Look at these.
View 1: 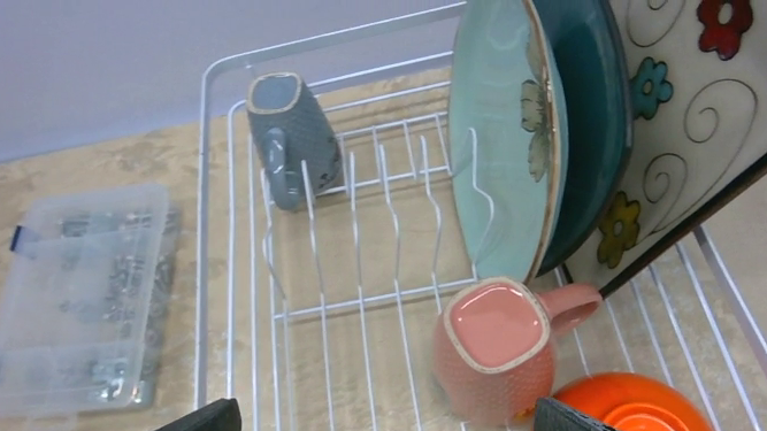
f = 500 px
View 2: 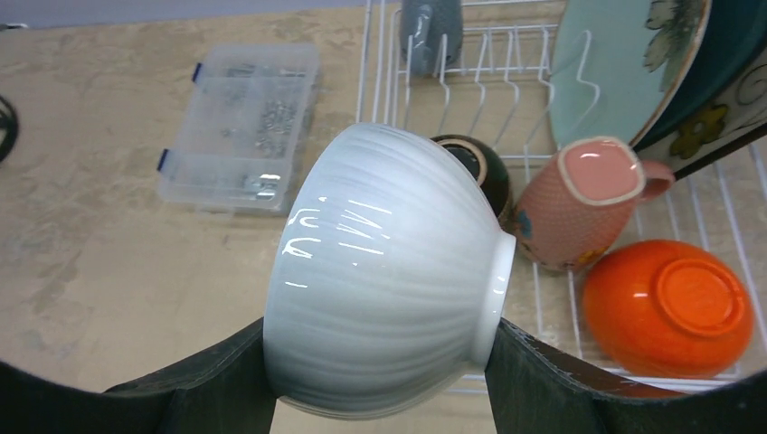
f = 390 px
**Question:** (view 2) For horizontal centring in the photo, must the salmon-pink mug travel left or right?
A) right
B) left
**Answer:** B

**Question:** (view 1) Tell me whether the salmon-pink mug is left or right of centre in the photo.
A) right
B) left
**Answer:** A

